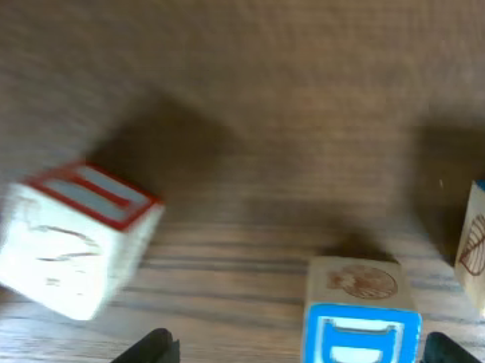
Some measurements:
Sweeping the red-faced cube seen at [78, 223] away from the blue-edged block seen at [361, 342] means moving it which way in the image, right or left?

left

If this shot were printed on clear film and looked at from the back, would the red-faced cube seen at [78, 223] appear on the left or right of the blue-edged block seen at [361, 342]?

right

